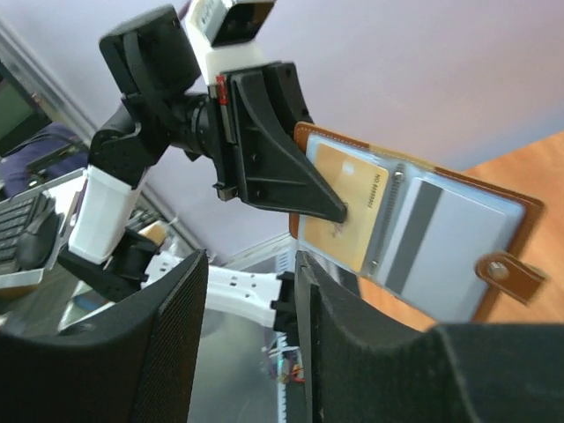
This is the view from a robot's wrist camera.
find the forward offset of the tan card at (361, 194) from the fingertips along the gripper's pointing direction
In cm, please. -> Roughly 8.7 centimeters.
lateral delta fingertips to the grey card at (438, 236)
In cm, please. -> Around 10.7 centimeters to the right.
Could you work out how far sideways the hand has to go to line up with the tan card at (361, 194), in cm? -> 6.7 centimeters to the right, more or less.
